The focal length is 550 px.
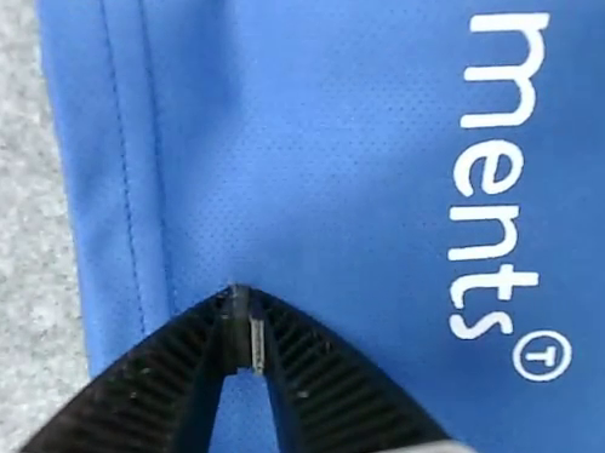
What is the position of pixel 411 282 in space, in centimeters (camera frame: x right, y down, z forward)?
(2.3, 1.2, 11.7)

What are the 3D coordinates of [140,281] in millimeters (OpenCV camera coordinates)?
(-35, 12, 117)

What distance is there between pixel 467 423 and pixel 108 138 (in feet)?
0.319

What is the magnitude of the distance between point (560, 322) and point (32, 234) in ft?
0.373

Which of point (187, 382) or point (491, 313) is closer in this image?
point (187, 382)

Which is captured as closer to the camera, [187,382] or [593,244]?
[187,382]

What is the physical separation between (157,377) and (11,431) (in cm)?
5.6

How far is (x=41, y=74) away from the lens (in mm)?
106

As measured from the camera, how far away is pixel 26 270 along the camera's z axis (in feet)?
0.381

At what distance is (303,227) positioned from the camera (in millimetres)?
116

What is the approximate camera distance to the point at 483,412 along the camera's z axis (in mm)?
124

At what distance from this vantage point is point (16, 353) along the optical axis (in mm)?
121

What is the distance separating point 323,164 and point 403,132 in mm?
17

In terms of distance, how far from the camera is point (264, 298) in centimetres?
11.7

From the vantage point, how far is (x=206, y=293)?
0.392ft

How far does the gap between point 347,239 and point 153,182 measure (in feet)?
0.138

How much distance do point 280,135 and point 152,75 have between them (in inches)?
1.10

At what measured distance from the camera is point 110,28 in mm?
103

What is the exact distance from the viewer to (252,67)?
10.7 cm

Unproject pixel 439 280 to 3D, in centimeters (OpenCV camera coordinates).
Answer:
(2.8, 1.1, 11.7)
